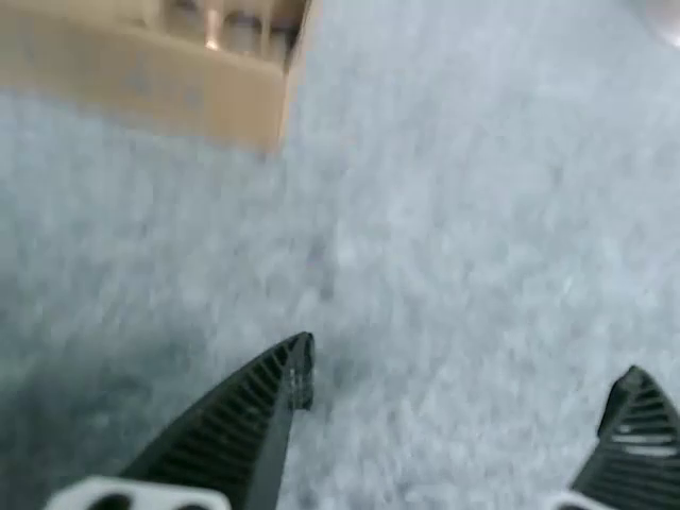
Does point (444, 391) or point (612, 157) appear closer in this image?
point (444, 391)

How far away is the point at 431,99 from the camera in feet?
0.877

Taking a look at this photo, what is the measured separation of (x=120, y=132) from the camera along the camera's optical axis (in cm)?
21.2

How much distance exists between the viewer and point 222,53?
18.1cm

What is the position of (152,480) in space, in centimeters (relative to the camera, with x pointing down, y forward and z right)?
(3.6, 7.7, -3.2)

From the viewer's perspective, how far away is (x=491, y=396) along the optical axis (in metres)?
0.184

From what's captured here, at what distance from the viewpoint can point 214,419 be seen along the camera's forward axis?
0.092 metres

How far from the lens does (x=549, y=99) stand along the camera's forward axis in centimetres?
29.0

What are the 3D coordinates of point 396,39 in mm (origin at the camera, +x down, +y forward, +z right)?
(-130, 290, 26)

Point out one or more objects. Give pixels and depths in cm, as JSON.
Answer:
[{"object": "cardboard box", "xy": [148, 81], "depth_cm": 19.5}]

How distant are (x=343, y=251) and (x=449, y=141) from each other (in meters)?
0.093

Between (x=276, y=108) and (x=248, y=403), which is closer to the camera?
(x=248, y=403)

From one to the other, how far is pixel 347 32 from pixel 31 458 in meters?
0.256

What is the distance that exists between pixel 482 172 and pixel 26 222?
0.203 metres

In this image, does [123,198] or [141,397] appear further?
[123,198]

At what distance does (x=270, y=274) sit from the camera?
0.628ft

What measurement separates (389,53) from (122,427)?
23.5 cm

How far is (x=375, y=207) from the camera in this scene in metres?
0.219
